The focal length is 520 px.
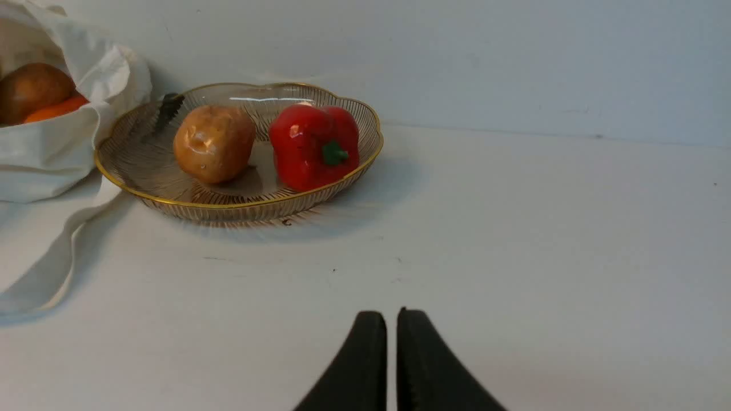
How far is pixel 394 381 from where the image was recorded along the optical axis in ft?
0.37

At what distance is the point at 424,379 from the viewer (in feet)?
0.28

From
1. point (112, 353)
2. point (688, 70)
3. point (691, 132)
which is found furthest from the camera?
point (691, 132)

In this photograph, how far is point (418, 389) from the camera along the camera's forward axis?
0.08 metres

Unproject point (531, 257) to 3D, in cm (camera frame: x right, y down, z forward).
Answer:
(11.7, 3.2, 39.1)

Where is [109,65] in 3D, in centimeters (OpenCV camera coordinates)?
(-25.8, -14.5, 50.3)

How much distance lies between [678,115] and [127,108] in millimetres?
549

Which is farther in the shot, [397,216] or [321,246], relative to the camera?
[397,216]

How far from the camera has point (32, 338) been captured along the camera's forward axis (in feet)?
1.03

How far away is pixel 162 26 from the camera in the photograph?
55.9 centimetres

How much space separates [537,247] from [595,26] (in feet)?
0.78

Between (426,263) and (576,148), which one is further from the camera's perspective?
(576,148)

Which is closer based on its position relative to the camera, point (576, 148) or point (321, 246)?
point (321, 246)

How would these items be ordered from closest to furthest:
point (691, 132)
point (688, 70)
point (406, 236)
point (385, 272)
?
point (385, 272), point (406, 236), point (688, 70), point (691, 132)

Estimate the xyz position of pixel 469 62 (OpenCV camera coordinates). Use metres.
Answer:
(0.096, -0.156, 0.532)

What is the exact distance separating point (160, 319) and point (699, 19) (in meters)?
0.52

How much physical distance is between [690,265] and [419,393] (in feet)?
1.26

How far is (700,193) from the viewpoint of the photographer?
1.543 ft

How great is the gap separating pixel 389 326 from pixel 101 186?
0.885 feet

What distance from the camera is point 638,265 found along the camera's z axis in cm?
38.7

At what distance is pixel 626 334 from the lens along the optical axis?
33.1cm

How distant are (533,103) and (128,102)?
408mm

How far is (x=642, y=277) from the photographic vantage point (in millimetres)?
376
